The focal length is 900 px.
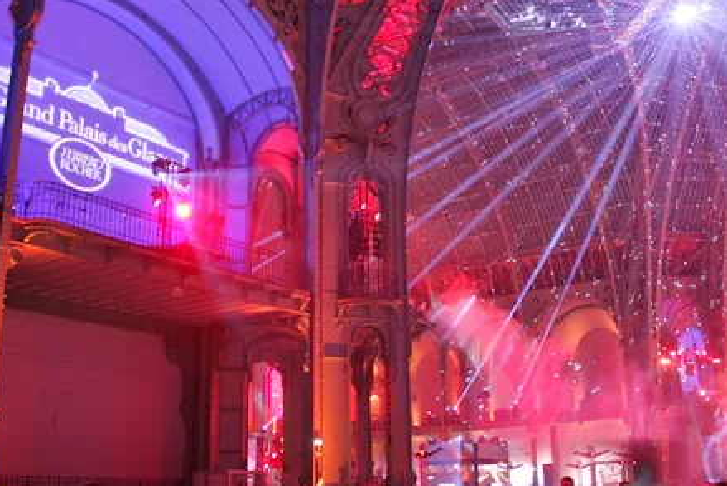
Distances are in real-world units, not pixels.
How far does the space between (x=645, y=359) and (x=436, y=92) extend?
15.2 metres

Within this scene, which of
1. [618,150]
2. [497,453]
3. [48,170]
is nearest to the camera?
[48,170]

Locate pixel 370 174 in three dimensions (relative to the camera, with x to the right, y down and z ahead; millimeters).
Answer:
(163, -1655, 21855)

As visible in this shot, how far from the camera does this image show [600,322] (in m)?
45.7

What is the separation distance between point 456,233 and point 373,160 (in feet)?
82.9

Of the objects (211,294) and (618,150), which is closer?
(211,294)

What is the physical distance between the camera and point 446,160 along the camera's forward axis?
43.9m

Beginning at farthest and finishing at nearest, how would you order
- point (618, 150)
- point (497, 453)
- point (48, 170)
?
point (618, 150), point (497, 453), point (48, 170)

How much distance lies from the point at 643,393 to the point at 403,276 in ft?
73.3

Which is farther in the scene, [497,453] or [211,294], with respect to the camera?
[497,453]

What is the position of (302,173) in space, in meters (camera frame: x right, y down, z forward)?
(-1.49, -1.70, 21.94)

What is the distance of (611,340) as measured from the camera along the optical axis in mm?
45943

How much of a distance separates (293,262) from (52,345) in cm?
601

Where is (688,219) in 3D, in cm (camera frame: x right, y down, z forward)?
(1552, -110, 4236)

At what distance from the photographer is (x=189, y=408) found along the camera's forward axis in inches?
878

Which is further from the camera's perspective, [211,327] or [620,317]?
[620,317]

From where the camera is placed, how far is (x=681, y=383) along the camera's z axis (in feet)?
134

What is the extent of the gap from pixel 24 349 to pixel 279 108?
817cm

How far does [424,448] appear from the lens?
3372 centimetres

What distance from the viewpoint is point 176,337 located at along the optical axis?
22.5 meters

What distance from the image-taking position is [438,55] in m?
37.1

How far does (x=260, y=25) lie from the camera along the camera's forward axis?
21.0 meters

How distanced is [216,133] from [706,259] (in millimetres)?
27630
